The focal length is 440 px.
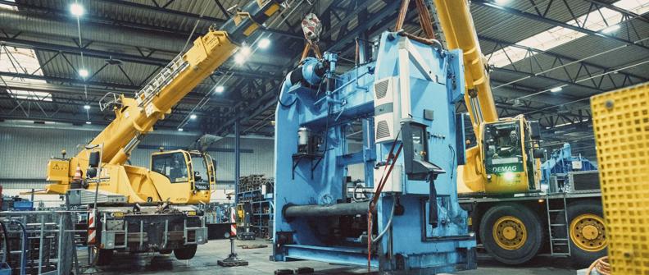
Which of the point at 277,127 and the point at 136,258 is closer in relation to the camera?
the point at 277,127

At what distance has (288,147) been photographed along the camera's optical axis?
22.8 feet

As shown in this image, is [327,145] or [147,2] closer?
[327,145]

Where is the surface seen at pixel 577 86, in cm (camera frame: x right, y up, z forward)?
(1265, 254, 2203)

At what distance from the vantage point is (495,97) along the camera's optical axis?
2375 cm

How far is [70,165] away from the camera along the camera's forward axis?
11.2m

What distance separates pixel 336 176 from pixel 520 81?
57.0 feet

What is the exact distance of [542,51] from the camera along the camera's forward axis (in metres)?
17.2

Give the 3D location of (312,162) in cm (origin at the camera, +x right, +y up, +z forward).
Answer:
(-19, -40, 708)

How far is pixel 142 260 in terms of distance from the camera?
36.3ft

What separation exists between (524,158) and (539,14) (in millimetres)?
6600

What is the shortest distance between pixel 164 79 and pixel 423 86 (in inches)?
281

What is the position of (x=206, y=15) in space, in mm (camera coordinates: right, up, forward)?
(-3671, 3786, 13656)

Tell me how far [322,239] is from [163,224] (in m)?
3.70

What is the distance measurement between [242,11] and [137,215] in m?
4.49

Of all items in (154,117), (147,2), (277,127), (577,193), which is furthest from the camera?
(147,2)

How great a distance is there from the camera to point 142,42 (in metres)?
13.7

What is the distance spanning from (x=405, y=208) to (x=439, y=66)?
179 centimetres

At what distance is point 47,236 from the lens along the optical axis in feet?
24.6

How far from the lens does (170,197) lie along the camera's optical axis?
11.2 metres

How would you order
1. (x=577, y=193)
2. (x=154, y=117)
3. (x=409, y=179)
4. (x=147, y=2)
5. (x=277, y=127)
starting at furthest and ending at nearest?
(x=147, y=2)
(x=154, y=117)
(x=577, y=193)
(x=277, y=127)
(x=409, y=179)

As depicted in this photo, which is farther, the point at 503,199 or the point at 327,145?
the point at 503,199

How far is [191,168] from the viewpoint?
1136 cm
